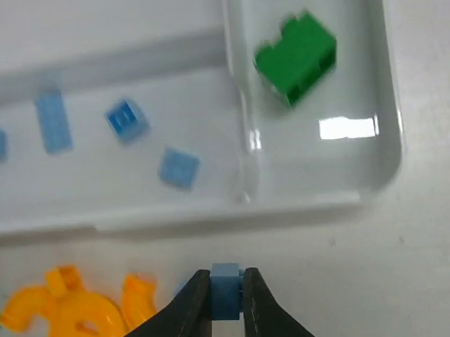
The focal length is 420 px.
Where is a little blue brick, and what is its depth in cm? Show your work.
Pixel: (125, 118)
Edges: (116, 104), (138, 137)
Apparent size = sqrt((138 - 116)^2 + (137 - 104)^2) = 40 px
Real size ≈ 2.1 cm
Distance = focal length * real size / apparent size = 420 * 2.1 / 40 = 22.1 cm
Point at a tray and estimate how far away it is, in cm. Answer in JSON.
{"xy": [329, 153], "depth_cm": 20.6}
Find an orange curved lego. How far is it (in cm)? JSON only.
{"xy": [87, 323], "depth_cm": 23.2}
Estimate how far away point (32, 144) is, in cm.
24.1
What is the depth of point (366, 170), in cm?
20.2
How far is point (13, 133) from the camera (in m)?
0.243
